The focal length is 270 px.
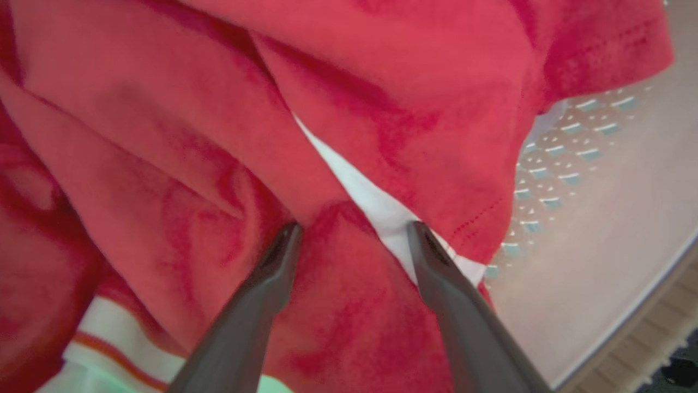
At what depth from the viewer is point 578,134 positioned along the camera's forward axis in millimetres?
215

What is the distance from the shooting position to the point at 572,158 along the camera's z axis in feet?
0.709

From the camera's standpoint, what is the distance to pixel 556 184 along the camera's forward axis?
219 millimetres

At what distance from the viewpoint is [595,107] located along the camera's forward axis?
21.2cm

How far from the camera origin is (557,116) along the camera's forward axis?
0.210m

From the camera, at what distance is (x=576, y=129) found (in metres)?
0.214

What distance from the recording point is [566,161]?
21.8 cm
